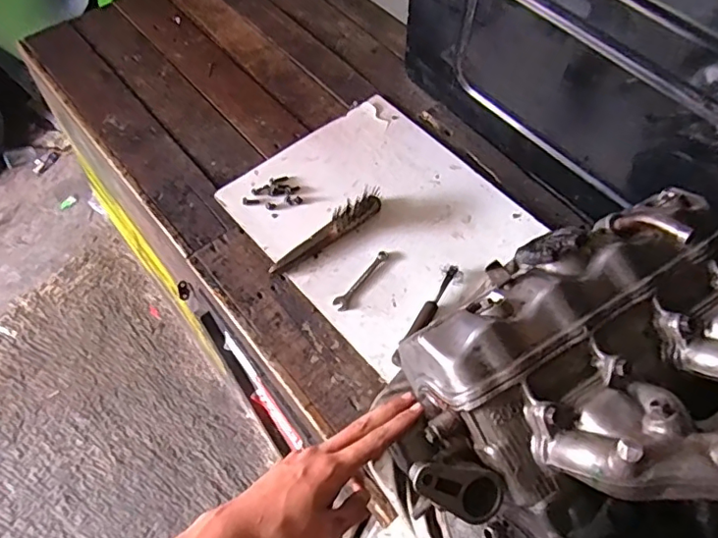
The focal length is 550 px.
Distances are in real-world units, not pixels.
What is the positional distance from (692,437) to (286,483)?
28.7 centimetres

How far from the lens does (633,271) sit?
1.586 ft

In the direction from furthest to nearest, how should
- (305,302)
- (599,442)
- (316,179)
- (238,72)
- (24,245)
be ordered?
(24,245) → (238,72) → (316,179) → (305,302) → (599,442)

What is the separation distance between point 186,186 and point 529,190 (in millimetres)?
568

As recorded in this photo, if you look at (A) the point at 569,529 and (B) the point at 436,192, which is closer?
(A) the point at 569,529

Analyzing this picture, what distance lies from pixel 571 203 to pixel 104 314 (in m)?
1.195

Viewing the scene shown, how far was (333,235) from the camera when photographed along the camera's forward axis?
0.831 m

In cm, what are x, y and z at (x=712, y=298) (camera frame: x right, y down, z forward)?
(29.9, 2.5, 48.4)

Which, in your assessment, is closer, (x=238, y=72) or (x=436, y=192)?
(x=436, y=192)

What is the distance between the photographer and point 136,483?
1258 mm

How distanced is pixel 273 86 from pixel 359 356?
0.558 m

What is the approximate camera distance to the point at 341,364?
29.60 inches

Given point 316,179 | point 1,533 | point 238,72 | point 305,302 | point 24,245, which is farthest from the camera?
point 24,245

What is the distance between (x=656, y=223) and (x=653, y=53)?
308mm

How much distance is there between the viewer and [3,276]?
5.340 feet

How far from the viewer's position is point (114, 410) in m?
1.338

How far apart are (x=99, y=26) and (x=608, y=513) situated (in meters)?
1.208

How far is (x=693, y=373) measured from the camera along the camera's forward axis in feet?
1.490

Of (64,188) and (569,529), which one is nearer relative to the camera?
(569,529)

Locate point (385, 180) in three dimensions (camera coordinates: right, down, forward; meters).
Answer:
(0.043, -0.146, 0.911)

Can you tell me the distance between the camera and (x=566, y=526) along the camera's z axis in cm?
42.0

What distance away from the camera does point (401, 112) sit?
0.994 metres

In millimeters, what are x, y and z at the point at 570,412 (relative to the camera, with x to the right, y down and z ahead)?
(159, 108, 425)
